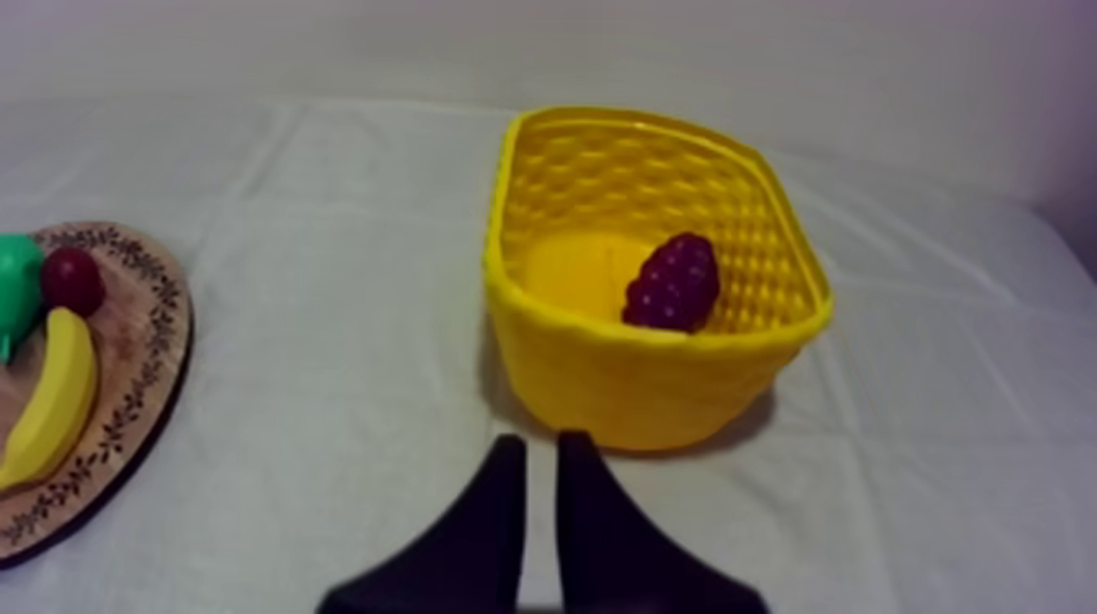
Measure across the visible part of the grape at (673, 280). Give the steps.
Real size ~ 5.1 cm
Edges: (639, 274), (718, 289)
Apparent size = sqrt((718 - 639)**2 + (289 - 274)**2) = 80 px
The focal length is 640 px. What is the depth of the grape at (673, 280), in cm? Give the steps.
Depth = focal length * real size / apparent size = 640 * 5.1 / 80 = 40.8 cm
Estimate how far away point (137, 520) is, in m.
0.27
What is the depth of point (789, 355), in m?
0.30
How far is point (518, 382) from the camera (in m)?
0.34
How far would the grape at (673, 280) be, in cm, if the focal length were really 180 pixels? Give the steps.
Depth = focal length * real size / apparent size = 180 * 5.1 / 80 = 11.5 cm
